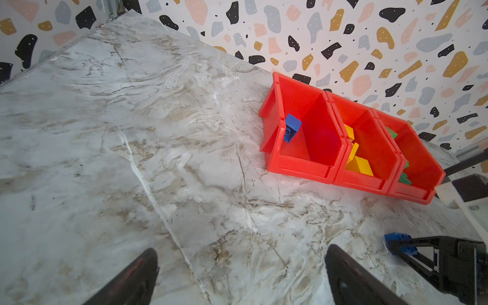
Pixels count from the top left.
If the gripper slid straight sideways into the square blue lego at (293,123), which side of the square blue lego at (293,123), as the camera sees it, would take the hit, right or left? left
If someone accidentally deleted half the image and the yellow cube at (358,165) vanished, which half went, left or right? right
